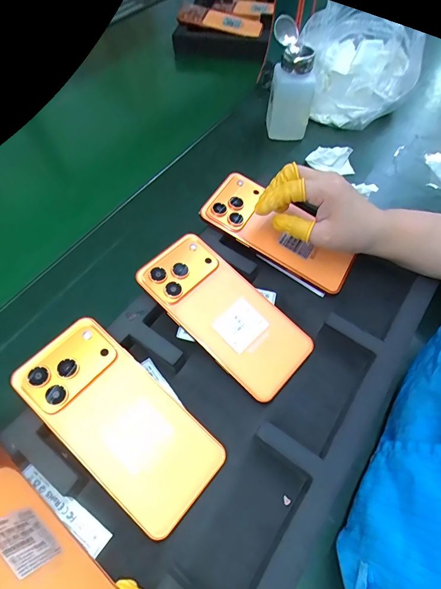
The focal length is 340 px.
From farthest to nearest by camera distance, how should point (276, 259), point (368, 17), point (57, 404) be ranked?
1. point (368, 17)
2. point (276, 259)
3. point (57, 404)

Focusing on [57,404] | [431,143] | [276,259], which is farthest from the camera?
[431,143]

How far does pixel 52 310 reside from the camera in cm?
34.1

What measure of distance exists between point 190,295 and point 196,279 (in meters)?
0.02

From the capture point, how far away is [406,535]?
7.40 inches

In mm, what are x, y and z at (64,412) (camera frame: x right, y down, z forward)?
(-117, 88, 254)

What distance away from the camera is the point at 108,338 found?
283 millimetres

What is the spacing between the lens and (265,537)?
0.25 meters

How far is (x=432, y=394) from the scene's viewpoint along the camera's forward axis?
8.94 inches

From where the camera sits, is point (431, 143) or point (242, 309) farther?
point (431, 143)

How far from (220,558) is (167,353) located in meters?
0.15

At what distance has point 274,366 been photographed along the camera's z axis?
11.64 inches

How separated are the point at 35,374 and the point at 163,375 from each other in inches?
3.92

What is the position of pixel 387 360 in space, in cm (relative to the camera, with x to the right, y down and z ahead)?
(14.5, 5.7, 29.5)

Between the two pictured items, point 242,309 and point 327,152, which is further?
point 327,152

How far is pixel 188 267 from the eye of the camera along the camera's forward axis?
320 mm

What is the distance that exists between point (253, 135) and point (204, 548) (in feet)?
1.56

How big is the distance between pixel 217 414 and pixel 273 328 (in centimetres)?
9.0

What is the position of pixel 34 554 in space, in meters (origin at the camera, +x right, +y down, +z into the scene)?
(-0.101, 0.141, 0.185)

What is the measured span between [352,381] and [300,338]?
56 mm

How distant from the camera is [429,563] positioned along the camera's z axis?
0.564 ft

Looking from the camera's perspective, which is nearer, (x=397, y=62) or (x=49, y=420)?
(x=49, y=420)

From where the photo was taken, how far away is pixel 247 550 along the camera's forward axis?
24.3 cm
